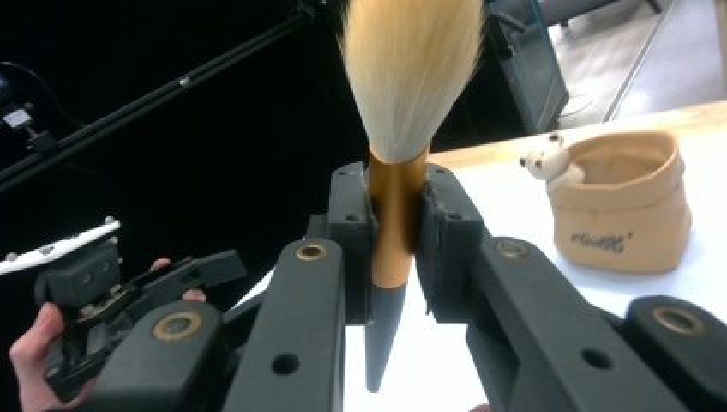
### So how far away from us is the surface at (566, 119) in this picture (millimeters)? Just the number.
2001

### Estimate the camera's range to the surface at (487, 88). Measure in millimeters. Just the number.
1461

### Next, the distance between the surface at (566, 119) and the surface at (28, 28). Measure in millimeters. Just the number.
2215

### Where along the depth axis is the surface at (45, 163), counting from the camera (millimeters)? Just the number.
921

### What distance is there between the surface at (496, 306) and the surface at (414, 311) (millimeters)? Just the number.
281

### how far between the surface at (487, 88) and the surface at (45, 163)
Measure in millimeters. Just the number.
1436

